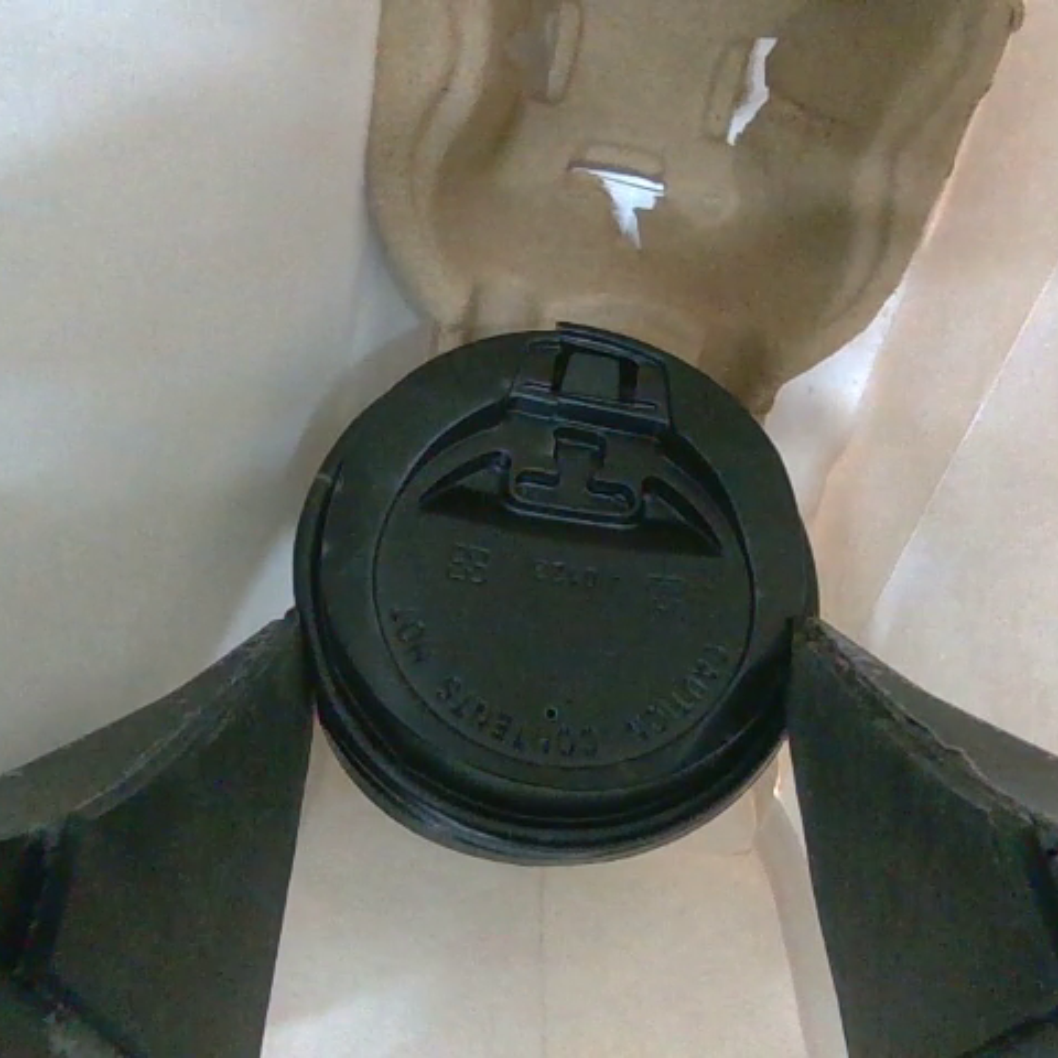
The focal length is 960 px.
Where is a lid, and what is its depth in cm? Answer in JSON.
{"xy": [556, 560], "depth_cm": 14.6}
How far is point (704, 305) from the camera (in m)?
0.173
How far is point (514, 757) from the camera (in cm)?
13.2
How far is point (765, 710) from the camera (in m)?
0.144
